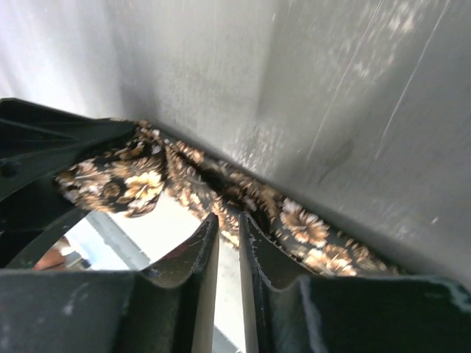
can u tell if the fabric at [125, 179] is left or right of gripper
left

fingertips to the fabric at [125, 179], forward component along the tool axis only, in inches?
approximately 1.3 in

